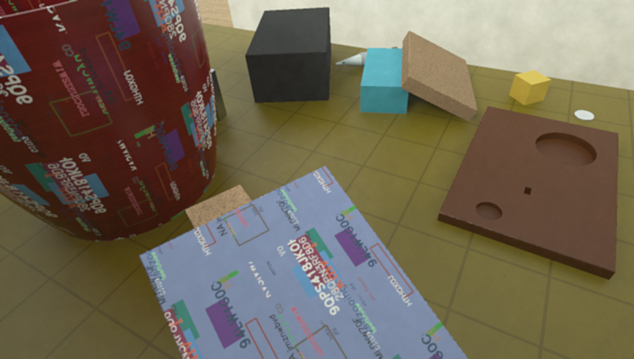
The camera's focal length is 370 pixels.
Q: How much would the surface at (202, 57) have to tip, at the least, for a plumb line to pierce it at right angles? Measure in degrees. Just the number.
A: 86
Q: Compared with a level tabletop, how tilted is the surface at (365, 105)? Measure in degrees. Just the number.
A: 90
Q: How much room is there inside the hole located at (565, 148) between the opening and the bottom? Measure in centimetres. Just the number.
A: 0.8
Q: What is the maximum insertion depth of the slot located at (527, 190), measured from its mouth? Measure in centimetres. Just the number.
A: 0.6
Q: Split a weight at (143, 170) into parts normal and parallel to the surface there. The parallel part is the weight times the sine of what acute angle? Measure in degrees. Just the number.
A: 80
